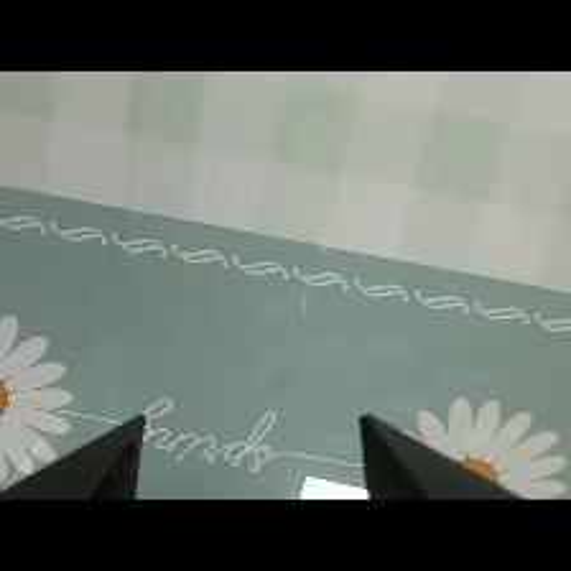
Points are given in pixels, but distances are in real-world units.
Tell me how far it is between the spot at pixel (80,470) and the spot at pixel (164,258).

around 21.3cm

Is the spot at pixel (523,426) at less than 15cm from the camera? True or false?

false

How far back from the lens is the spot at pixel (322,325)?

around 35.4cm

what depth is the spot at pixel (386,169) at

around 32.1cm

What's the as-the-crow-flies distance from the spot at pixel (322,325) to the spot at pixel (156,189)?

around 12.6cm

